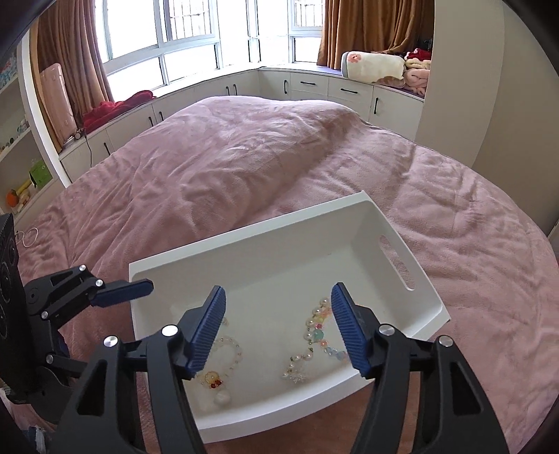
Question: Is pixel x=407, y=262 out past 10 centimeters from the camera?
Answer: Yes.

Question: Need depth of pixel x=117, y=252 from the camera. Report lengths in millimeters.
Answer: 295 millimeters.

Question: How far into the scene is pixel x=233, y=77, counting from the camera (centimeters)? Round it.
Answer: 143 centimeters.

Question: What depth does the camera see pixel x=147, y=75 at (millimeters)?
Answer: 1290 millimeters.

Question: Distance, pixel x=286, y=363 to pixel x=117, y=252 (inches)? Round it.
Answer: 13 inches.

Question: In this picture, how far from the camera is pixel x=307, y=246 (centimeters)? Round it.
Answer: 27 centimeters.

